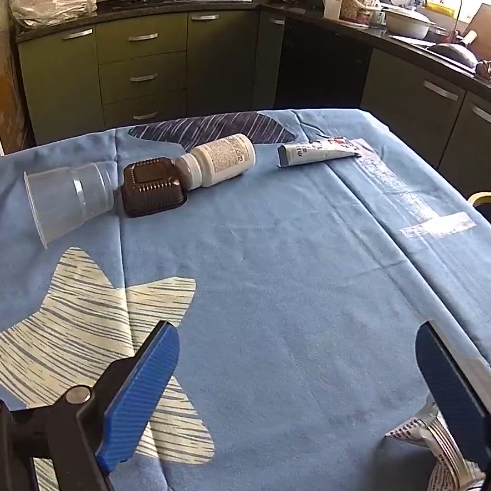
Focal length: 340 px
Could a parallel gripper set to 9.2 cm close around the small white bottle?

Yes.

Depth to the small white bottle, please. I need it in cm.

34.4

